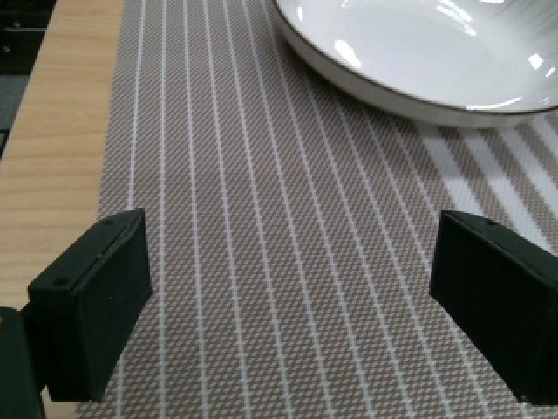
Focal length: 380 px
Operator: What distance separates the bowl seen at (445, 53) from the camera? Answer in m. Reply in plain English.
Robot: Along the camera's viewing axis, the bowl seen at (445, 53) is 0.24 metres out.
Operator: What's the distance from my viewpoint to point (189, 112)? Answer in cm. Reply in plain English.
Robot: The distance between the lens and point (189, 112) is 18 centimetres.
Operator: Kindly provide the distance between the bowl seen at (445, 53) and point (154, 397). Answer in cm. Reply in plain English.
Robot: distance from the bowl seen at (445, 53) to point (154, 397) is roughly 25 centimetres
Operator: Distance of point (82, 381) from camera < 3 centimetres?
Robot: No
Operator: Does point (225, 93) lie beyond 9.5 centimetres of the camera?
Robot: Yes
